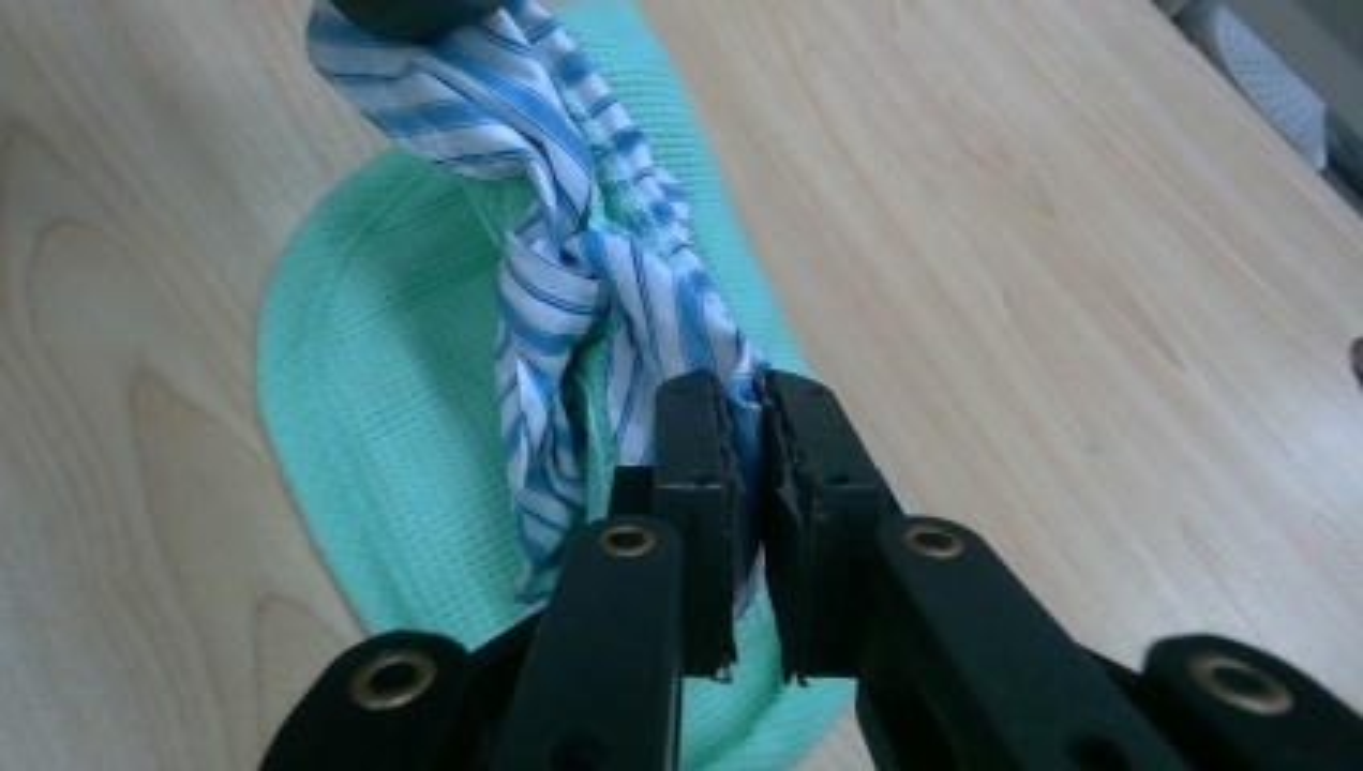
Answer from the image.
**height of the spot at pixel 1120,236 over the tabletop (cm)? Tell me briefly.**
Its height is 0.0cm.

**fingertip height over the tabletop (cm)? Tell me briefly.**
The drop is 6.2cm.

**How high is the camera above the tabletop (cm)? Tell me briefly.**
It's 15.9cm up.

